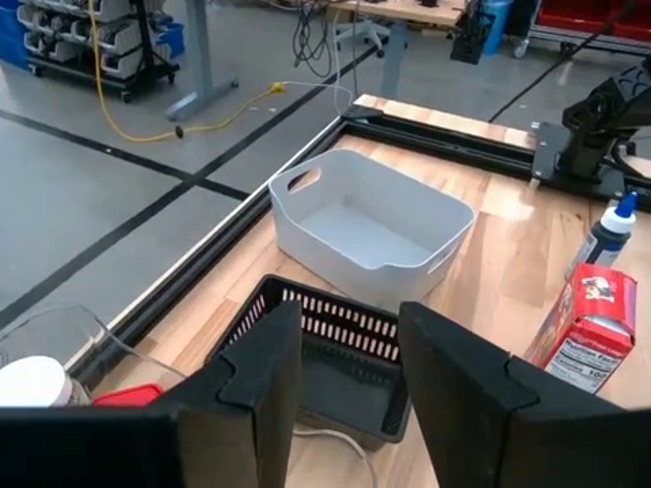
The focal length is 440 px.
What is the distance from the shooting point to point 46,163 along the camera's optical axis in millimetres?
2158

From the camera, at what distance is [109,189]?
79.94 inches

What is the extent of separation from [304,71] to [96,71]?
1.487m

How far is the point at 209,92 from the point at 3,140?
121.0 cm

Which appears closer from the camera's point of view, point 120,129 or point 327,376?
point 327,376

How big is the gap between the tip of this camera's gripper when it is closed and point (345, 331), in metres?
0.299

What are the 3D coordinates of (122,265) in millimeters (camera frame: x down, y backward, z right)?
(81, -1660, -780)

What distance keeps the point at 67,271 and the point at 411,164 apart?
4.762ft

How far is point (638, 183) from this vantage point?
65.5 centimetres

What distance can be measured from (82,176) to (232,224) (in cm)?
192.4

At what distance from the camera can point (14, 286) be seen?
1.532 meters

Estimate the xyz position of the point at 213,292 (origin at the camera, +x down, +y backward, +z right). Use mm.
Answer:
(50, -456, -117)

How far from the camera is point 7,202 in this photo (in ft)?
6.221

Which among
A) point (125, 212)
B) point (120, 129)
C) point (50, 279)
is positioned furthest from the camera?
point (120, 129)

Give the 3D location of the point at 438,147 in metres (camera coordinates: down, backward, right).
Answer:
(-0.155, -0.708, 0.181)

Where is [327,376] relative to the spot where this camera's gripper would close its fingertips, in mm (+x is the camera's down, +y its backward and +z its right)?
(97, -278, -5)

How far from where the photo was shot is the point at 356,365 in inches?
15.69

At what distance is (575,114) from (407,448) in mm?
521

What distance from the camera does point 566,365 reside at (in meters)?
0.316

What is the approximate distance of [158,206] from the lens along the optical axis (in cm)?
195.8

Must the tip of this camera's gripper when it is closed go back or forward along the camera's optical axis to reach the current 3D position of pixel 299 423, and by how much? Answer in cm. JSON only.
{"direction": "forward", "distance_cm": 24.4}

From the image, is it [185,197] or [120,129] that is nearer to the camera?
[185,197]

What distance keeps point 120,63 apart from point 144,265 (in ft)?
5.308

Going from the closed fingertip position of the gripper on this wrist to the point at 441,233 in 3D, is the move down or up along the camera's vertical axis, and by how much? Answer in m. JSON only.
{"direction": "up", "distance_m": 0.032}

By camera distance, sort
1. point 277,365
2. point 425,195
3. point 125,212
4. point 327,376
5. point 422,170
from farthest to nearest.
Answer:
point 125,212 > point 422,170 > point 425,195 > point 327,376 > point 277,365

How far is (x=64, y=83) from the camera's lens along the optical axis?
2.898 metres

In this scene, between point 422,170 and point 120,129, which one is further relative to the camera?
point 120,129
